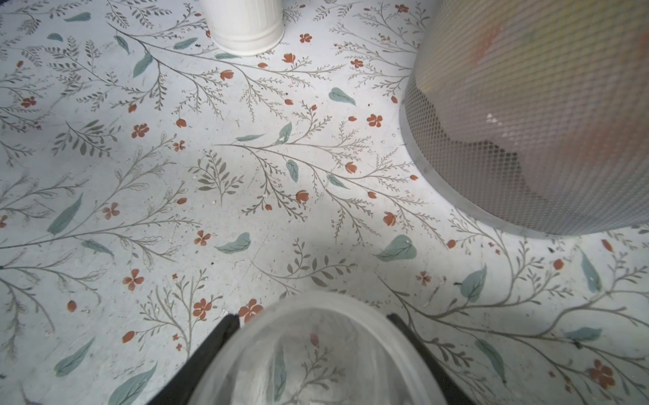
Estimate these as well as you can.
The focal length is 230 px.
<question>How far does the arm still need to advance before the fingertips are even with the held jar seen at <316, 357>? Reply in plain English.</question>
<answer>Looks like 2.9 centimeters.</answer>
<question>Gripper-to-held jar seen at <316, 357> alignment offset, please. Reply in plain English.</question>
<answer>Correction is 0.0 centimeters to the right and 6.8 centimeters down.</answer>
